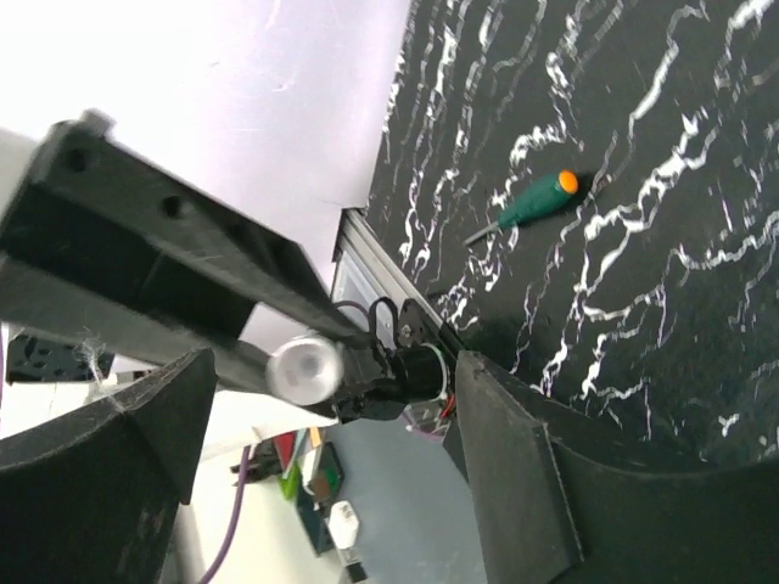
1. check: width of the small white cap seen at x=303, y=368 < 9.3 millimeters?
No
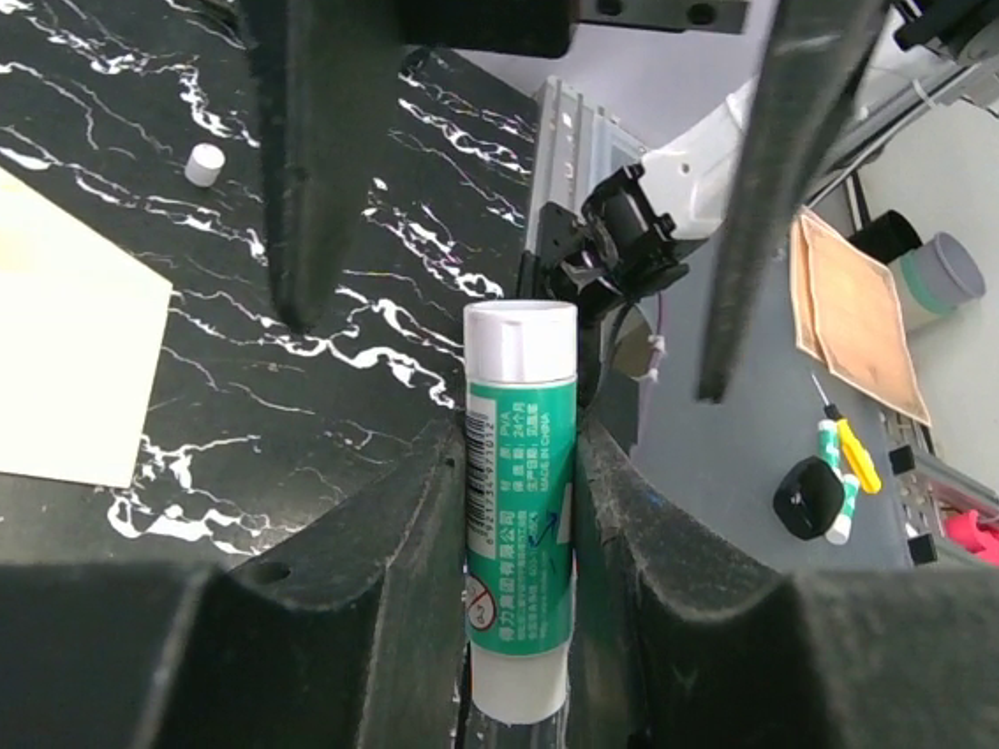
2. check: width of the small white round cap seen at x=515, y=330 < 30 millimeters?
Yes
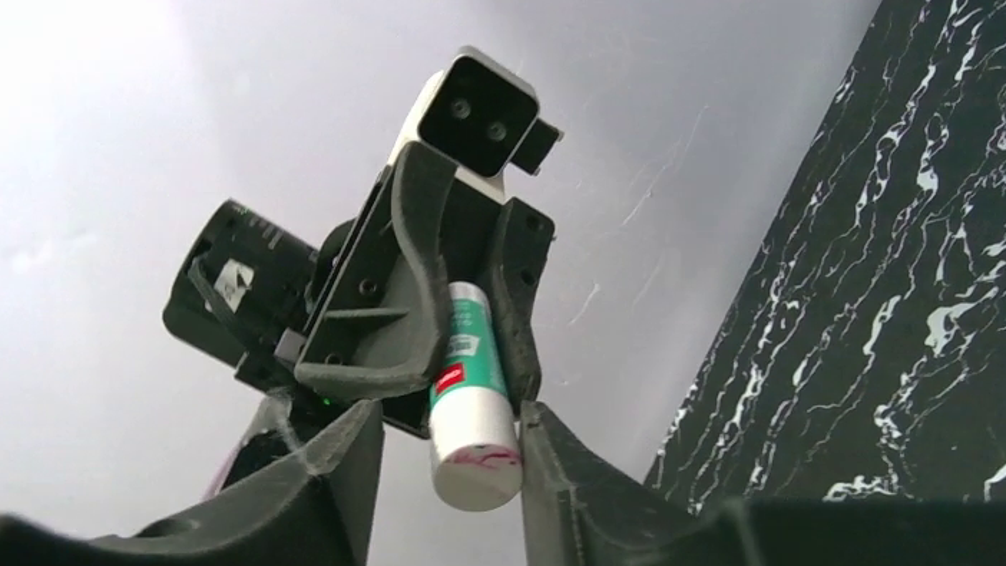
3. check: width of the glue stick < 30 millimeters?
Yes
